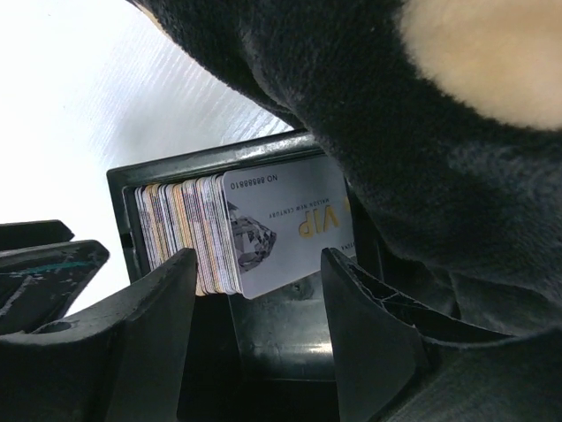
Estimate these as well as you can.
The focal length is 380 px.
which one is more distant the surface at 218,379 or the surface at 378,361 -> the surface at 218,379
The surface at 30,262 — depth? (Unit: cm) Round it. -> 15cm
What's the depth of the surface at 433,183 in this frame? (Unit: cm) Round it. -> 10cm
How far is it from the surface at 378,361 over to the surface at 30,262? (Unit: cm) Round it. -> 15cm
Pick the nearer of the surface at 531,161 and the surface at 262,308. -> the surface at 531,161
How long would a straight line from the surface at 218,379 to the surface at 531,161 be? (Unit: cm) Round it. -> 21cm
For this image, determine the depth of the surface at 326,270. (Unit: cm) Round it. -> 14cm
